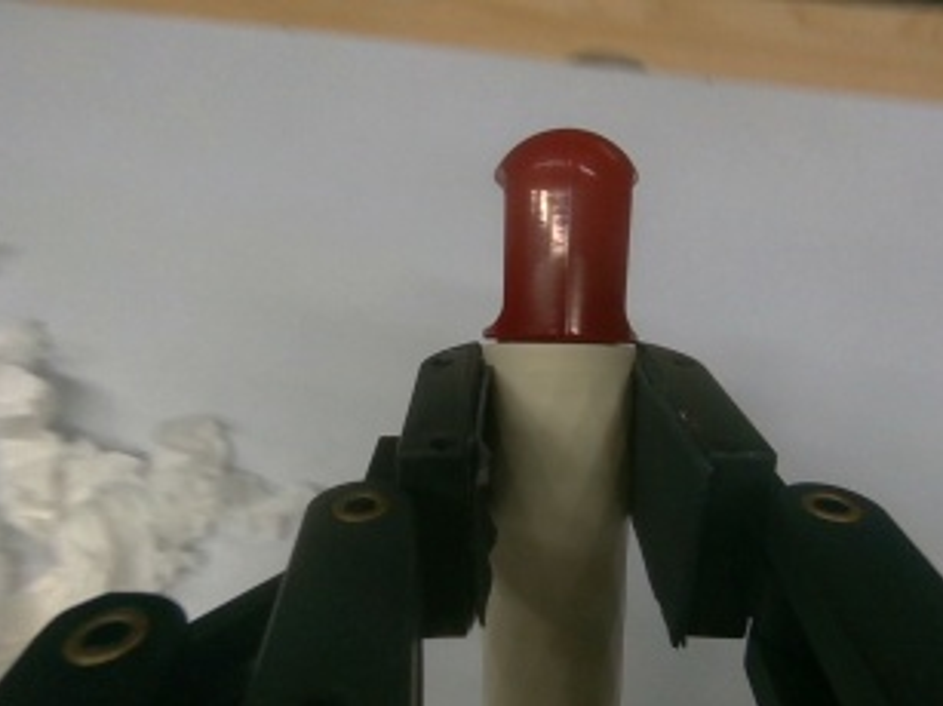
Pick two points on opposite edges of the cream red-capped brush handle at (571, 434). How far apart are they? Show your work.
True size ≈ 1.8 cm
Edges: (499, 434), (625, 434)
Size in the image = 625 - 499 = 126 px
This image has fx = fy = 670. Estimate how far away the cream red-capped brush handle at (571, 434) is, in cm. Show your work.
Distance = focal length × true size / size in the image = 670 × 1.8 / 126 = 9.6 cm
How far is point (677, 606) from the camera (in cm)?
8.0
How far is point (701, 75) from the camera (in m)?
0.313
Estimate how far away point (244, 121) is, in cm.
29.3
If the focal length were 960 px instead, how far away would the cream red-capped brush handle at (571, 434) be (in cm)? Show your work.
Distance = focal length × true size / size in the image = 960 × 1.8 / 126 = 13.7 cm
